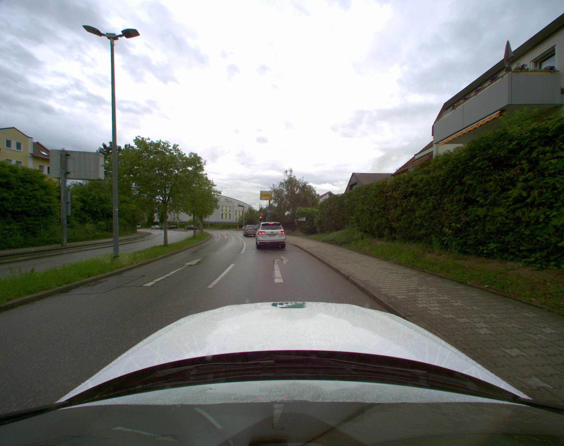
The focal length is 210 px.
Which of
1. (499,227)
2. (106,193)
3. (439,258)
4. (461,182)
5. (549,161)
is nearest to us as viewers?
(549,161)

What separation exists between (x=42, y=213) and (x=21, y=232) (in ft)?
6.69

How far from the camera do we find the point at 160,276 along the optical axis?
6.41 meters

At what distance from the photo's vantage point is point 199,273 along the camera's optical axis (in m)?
6.56

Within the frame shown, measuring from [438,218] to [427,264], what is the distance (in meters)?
1.41

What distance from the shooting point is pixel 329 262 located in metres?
7.76

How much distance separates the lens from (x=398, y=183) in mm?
8416

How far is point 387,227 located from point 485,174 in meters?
4.68

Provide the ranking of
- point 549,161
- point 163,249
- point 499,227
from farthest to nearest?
1. point 163,249
2. point 499,227
3. point 549,161

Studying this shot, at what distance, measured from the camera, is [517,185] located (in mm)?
4104

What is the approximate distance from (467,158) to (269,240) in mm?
9308

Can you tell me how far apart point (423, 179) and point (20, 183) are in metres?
24.2

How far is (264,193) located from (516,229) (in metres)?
32.3

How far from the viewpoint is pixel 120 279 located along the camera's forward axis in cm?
618

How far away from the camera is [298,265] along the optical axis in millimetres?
7673

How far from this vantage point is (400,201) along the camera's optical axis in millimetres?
7861

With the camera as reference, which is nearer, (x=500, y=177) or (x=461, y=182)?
(x=500, y=177)

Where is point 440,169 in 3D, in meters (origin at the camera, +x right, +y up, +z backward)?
(4.41, 1.46, -6.03)

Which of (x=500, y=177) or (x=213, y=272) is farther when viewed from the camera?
(x=213, y=272)

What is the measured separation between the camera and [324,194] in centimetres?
7683

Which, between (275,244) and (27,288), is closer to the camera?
(27,288)

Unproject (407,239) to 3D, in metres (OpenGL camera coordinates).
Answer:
(4.70, -0.66, -8.14)

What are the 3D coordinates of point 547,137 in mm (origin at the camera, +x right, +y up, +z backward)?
(4703, 1498, -3790)
